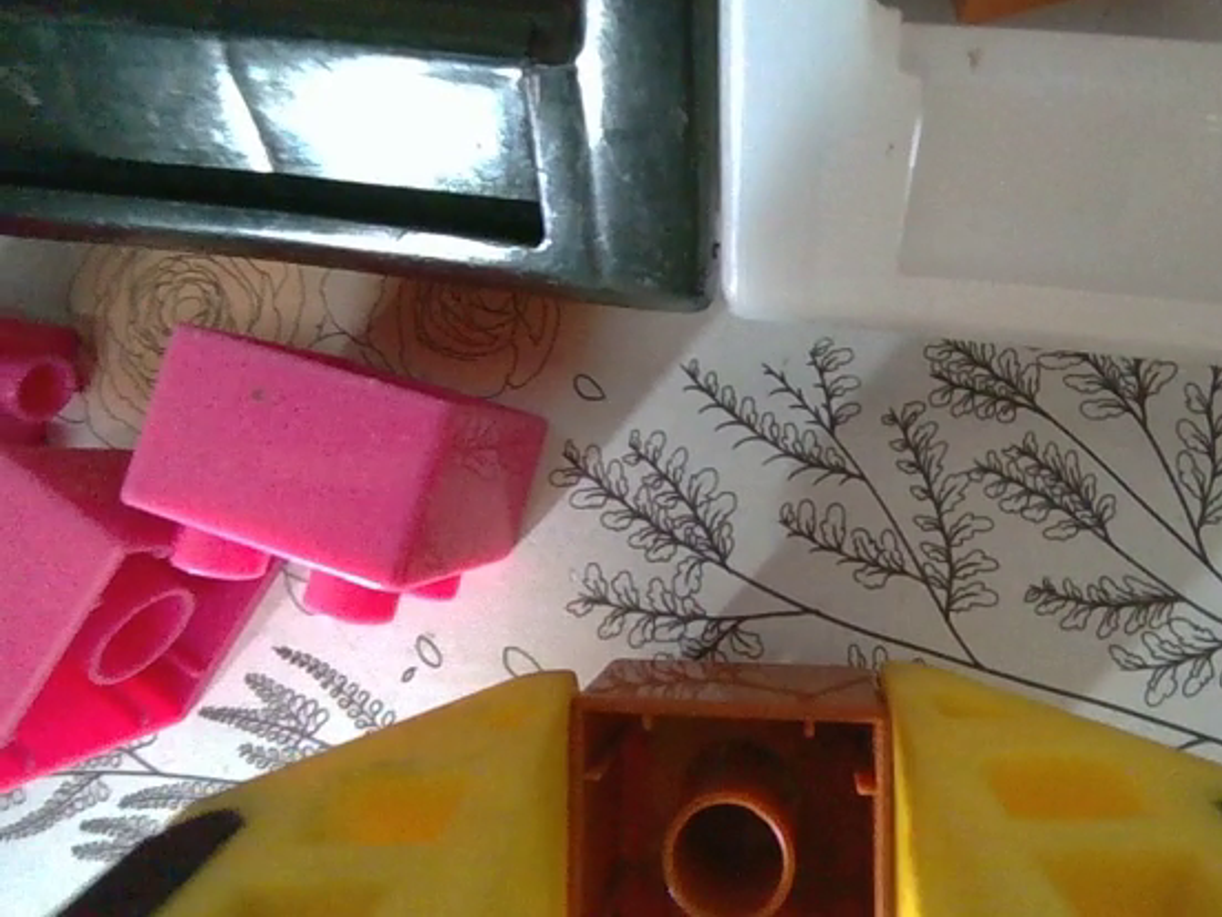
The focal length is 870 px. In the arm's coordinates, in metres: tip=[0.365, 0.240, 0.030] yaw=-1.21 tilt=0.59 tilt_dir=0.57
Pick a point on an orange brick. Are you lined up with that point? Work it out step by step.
Orange brick: pixel (733, 740)
Where the gripper would land: (725, 714)
Gap right in the image ~ 0.000 m
Gap up in the image ~ -0.002 m
Image right, in the arm's axes = (cos(yaw), sin(yaw)) = (cos(-1.21), sin(-1.21)) = (0.353, -0.936)
Image up, in the arm's axes = (-sin(yaw), cos(yaw)) = (0.936, 0.353)
Move = gap right * image right + gap up * image up = 0.000 * (0.353, -0.936) + (-0.002) * (0.936, 0.353) = (-0.002, -0.001) m
Target = tip + move = (0.365, 0.240) + (-0.002, -0.001) = (0.363, 0.239) m
Length of the move = sqrt((-0.002)**2 + (-0.001)**2) = 0.002 m
Lined up (within 0.02 m)? 0.002 < 0.02, so yes
